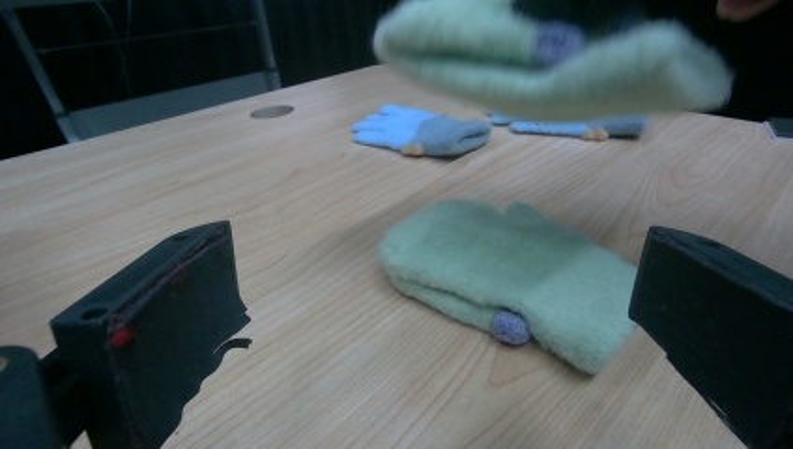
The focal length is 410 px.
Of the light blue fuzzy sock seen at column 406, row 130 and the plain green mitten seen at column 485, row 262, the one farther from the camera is the light blue fuzzy sock.
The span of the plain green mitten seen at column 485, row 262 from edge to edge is 104 mm.
